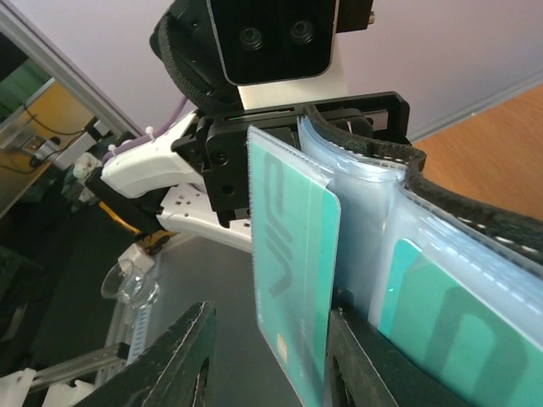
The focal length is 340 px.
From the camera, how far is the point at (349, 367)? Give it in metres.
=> 0.072
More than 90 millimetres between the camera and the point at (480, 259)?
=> No
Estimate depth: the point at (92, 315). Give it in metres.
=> 2.288
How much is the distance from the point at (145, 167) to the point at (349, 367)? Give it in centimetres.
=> 33.3
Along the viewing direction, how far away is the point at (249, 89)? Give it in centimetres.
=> 15.3
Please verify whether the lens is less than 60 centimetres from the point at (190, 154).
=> Yes
